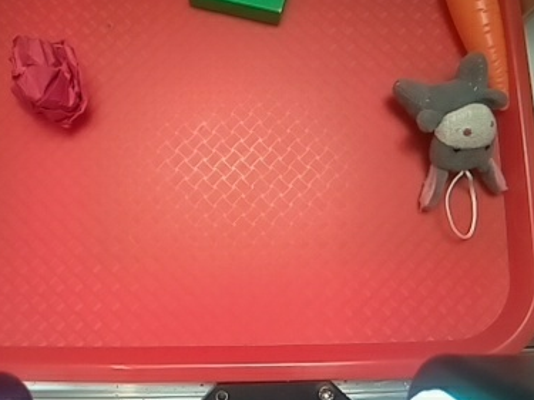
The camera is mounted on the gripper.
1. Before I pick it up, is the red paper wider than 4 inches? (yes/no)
no
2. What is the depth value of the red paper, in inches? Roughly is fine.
approximately 11 inches
